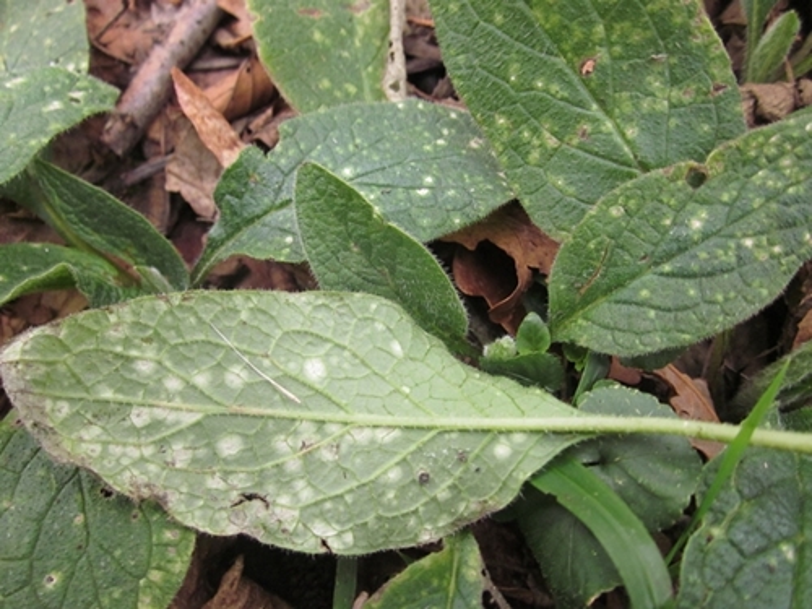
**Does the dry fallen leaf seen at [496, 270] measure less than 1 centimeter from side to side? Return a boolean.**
False

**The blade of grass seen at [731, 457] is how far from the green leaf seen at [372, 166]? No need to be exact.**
10 centimeters

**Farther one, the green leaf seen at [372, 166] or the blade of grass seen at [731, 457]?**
The green leaf

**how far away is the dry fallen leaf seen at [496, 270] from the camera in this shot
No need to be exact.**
25 centimeters

